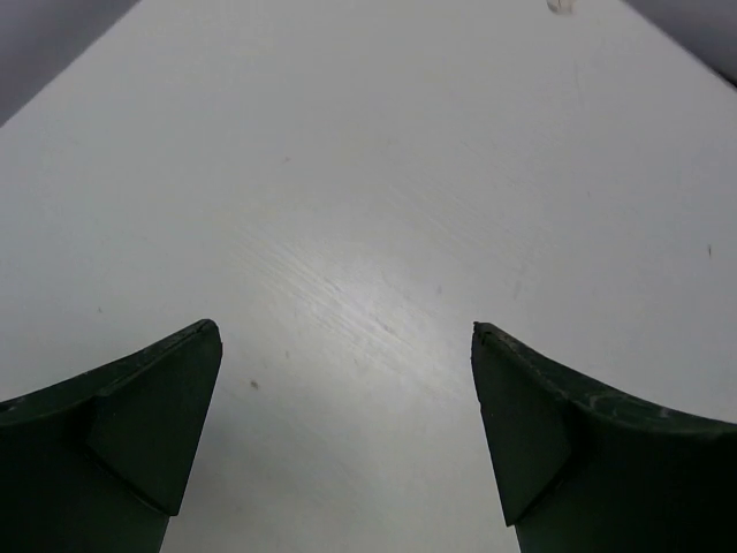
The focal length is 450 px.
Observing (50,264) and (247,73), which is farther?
(247,73)

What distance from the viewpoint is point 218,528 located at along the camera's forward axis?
0.955 feet

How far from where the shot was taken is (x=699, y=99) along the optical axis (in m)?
0.430

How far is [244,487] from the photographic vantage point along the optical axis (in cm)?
29.8

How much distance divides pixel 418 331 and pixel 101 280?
0.742 feet

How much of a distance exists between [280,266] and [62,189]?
6.33 inches

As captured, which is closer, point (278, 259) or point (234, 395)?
point (234, 395)

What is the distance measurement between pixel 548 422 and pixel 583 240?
33.5 centimetres

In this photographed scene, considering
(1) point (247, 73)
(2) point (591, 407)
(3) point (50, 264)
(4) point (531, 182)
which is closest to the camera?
(2) point (591, 407)

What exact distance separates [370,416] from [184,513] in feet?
0.445

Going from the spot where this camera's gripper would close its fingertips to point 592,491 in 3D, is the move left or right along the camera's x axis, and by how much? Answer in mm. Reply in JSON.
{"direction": "right", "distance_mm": 42}

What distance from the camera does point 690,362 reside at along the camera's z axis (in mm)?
375

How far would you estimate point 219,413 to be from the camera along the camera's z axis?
0.304 meters

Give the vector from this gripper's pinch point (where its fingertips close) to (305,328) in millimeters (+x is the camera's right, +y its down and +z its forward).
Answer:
(-33, 18, 176)

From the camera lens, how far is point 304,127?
354mm

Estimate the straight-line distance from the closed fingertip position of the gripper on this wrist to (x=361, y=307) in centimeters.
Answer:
18.6

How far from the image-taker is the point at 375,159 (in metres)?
0.360

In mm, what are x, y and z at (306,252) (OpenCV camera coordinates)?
(-39, -21, 336)

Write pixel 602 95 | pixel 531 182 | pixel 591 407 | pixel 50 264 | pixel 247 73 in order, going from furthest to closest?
pixel 602 95 → pixel 531 182 → pixel 247 73 → pixel 50 264 → pixel 591 407

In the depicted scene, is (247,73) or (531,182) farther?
(531,182)

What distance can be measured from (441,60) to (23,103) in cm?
32.7

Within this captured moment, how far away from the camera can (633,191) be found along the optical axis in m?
0.397

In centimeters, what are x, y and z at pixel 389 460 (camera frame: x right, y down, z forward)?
(2.1, 12.6, 31.8)

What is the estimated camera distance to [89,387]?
3.49 inches

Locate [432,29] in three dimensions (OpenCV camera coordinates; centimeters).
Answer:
(6.3, -22.0, 39.3)

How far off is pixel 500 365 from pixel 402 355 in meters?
0.219

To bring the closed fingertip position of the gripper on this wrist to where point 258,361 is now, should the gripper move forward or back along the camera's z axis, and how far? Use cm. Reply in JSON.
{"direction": "forward", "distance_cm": 16.6}
